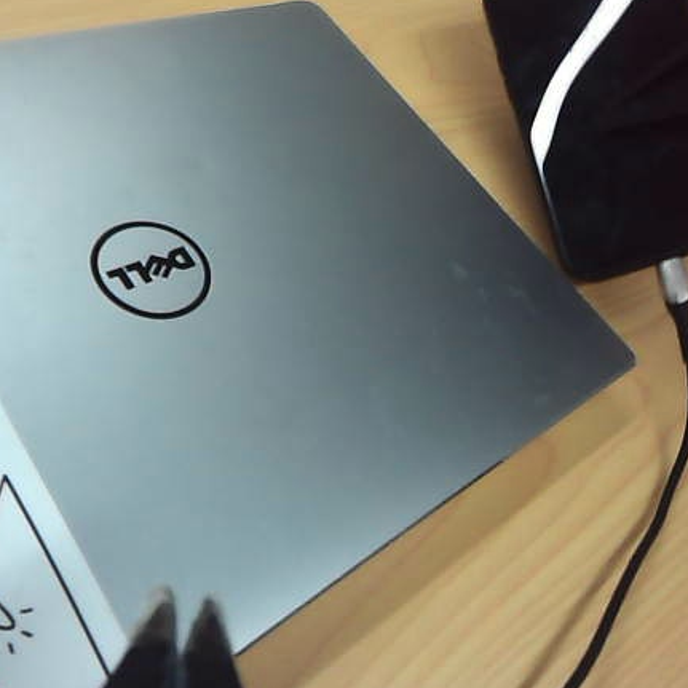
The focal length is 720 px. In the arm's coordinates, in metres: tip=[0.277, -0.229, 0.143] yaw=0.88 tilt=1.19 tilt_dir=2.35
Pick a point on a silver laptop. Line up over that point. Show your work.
Silver laptop: at (253, 320)
Where the gripper would land: below the picture
Offset right in the picture: about 0.028 m
Offset up in the picture: about 0.126 m
Picture right, in the arm's axes = (cos(yaw), sin(yaw)) = (cos(0.88), sin(0.88)) = (0.637, 0.771)
Picture up, in the arm's axes = (-sin(yaw), cos(yaw)) = (-0.771, 0.637)
Move = offset right * picture right + offset up * picture up = 0.028 * (0.637, 0.771) + 0.126 * (-0.771, 0.637) = (-0.079, 0.102) m
New position = tip + move = (0.277, -0.229) + (-0.079, 0.102) = (0.198, -0.127) m
Distance to move = sqrt((-0.079)^2 + 0.102^2) = 0.129 m
Lined up to begin with (within 0.02 m)? 0.129 >= 0.02, so no
